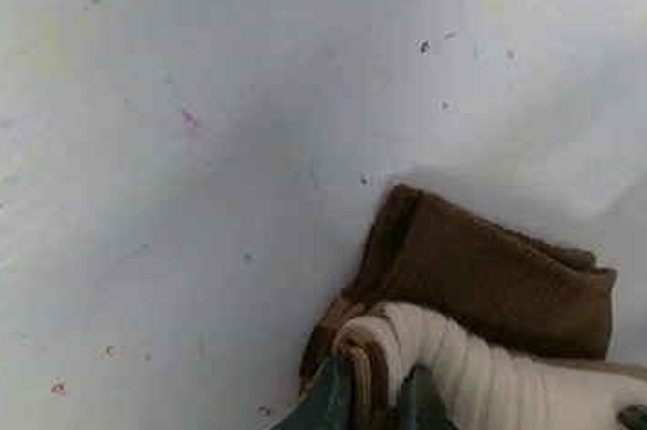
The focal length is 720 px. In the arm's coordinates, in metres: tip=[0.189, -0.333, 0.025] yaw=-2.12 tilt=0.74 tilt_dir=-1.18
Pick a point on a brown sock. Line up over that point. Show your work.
Brown sock: pixel (531, 296)
Spot straight below the gripper: (349, 346)
Error right in the picture ≈ 0.041 m
Error up in the picture ≈ 0.010 m
Picture right, in the arm's axes = (cos(yaw), sin(yaw)) = (cos(-2.12), sin(-2.12)) = (-0.522, -0.853)
Picture up, in the arm's axes = (-sin(yaw), cos(yaw)) = (0.853, -0.522)
Move = error right · picture right + error up · picture up = 0.041 · (-0.522, -0.853) + 0.010 · (0.853, -0.522) = (-0.013, -0.040) m
Target = tip + move = (0.189, -0.333) + (-0.013, -0.040) = (0.176, -0.373) m
Distance to move = √((-0.013)² + (-0.040)²) = 0.042 m
Already lined up (within 0.02 m)? 0.042 ≥ 0.02, so no
